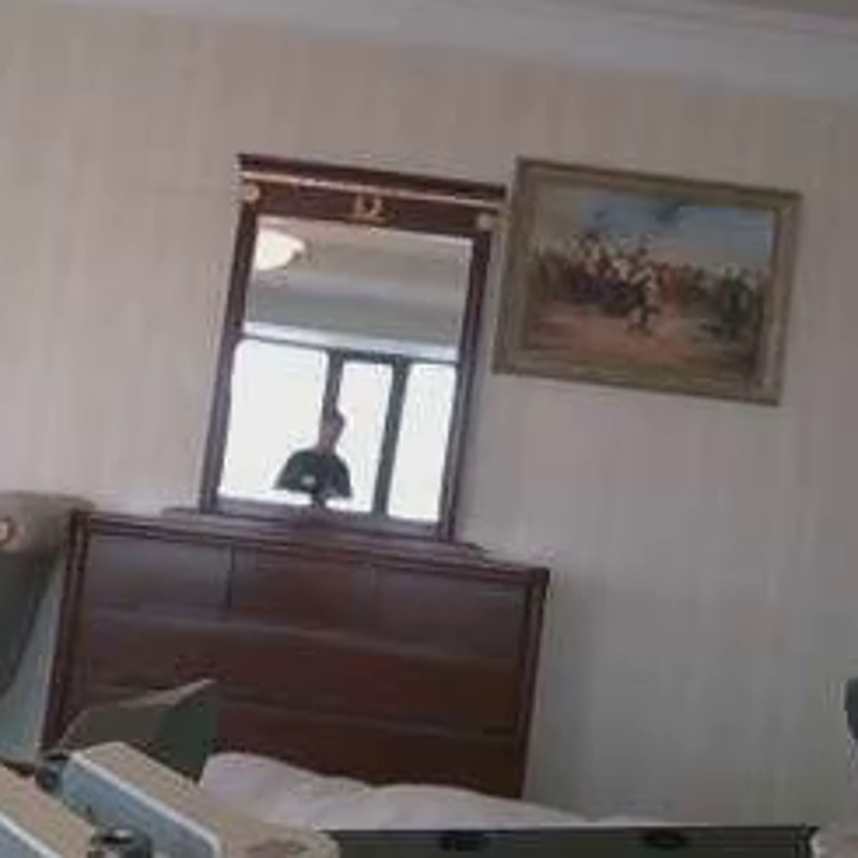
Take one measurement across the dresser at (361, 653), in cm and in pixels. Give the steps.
Real span ≈ 110.9 cm
Edges: (67, 603), (533, 683)
Apparent span = √((533 − 67)² + (683 − 603)²) = 473 px
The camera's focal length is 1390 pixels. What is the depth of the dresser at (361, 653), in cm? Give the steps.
Distance from the camera = focal length × real span ÷ apparent span = 1390 × 110.9 ÷ 473 = 325.9 cm
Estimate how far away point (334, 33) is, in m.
3.85
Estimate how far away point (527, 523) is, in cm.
375.5
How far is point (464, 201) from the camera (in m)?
3.75
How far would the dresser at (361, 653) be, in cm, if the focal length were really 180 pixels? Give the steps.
Distance from the camera = focal length × real span ÷ apparent span = 180 × 110.9 ÷ 473 = 42.2 cm
